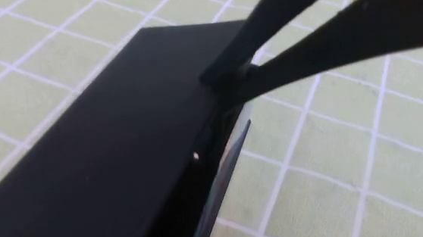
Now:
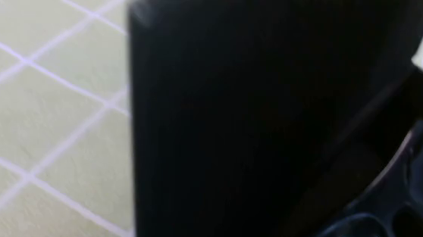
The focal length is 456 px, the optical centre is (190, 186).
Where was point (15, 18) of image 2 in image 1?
out of view
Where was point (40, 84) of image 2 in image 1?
out of view
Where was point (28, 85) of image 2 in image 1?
out of view
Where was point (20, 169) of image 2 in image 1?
out of view
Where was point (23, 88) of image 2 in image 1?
out of view
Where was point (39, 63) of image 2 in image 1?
out of view
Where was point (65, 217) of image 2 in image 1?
out of view
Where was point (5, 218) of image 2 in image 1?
out of view
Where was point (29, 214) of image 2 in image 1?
out of view
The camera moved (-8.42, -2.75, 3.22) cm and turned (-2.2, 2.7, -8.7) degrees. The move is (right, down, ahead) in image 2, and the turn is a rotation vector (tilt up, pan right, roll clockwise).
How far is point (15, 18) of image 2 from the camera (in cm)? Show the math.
Same point in image 1: out of view, so can't triangulate
Depth ≈ 20.0 cm
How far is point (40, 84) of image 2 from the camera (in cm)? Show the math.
Same point in image 1: out of view, so can't triangulate
Depth ≈ 17.9 cm
